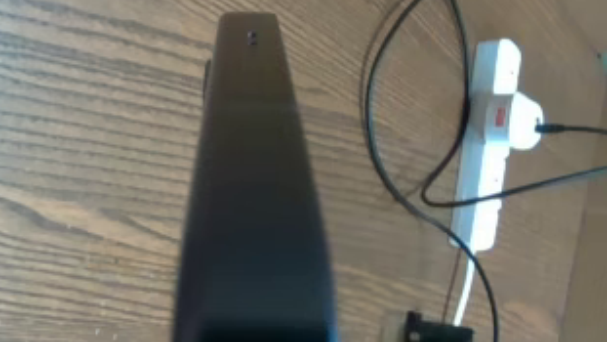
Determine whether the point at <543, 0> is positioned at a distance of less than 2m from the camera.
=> yep
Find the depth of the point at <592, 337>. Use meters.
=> The point at <592, 337> sits about 0.985m away.
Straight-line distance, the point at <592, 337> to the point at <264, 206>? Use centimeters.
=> About 104.5cm apart.
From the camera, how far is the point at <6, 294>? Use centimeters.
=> Somewhere near 28.3cm.
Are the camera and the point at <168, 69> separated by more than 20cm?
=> yep
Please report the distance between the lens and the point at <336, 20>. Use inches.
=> Roughly 19.0in from the viewpoint.
